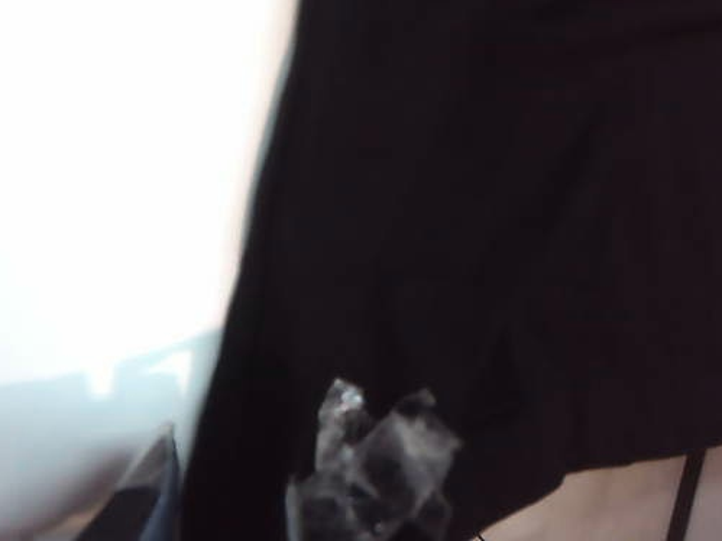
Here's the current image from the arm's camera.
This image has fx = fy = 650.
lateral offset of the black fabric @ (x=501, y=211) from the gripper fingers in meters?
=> About 0.060 meters right, I think.
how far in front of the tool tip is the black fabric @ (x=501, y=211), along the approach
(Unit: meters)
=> 0.082 meters ahead.
